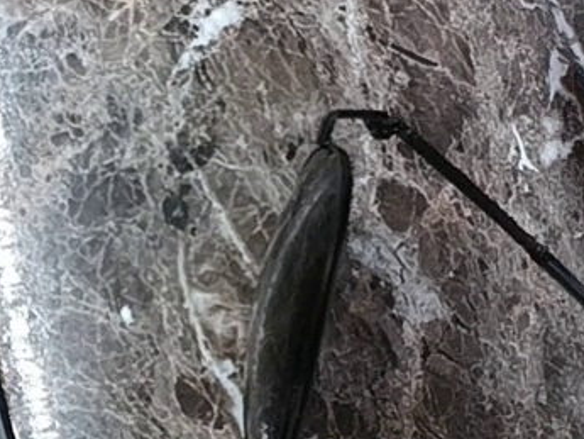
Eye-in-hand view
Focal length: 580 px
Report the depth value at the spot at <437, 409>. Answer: Approx. 179 millimetres
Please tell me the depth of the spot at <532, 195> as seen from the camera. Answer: Approx. 190 millimetres
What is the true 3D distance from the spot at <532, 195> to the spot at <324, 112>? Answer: Approx. 79 millimetres
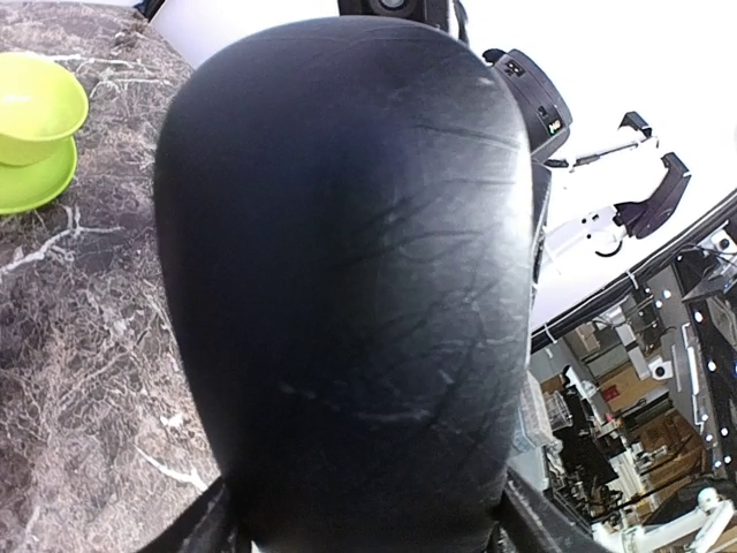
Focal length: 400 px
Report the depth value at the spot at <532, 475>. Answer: Approx. 671 millimetres
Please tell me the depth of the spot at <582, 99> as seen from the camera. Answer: Approx. 547 millimetres
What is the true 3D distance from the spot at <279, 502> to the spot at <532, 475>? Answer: Approx. 783 millimetres
